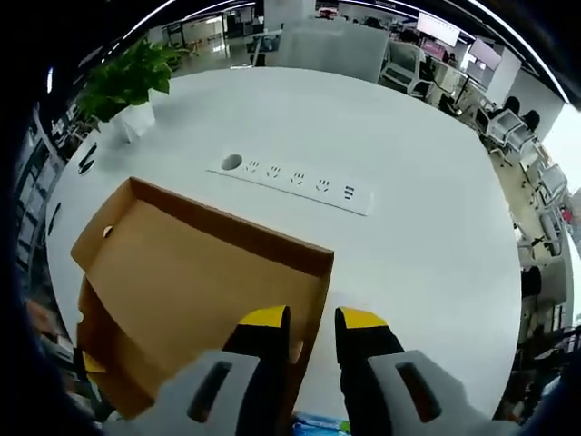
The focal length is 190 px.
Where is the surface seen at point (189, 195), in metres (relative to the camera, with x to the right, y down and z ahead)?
(-0.199, -0.044, 0.280)

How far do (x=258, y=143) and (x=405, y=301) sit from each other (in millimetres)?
364

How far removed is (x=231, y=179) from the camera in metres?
0.298

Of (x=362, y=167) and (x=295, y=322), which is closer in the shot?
(x=295, y=322)

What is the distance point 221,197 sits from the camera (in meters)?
0.280

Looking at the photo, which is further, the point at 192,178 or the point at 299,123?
the point at 299,123

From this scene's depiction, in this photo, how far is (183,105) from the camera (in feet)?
1.482

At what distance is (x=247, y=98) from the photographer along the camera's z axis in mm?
443

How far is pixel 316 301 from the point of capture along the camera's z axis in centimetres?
15.7

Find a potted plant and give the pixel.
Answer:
(128, 77)

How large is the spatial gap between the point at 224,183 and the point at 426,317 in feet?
1.223

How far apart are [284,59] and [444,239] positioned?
88.0cm

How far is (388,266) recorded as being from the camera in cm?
23.9

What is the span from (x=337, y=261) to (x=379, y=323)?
159 mm

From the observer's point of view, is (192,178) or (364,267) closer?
(364,267)

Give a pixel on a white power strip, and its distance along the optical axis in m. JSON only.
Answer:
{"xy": [295, 181], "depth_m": 0.299}

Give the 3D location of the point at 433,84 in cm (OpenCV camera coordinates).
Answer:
(141.7, -153.1, 134.9)

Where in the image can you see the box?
(192,282)

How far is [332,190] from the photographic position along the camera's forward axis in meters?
0.293

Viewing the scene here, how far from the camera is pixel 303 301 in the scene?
16.2 centimetres
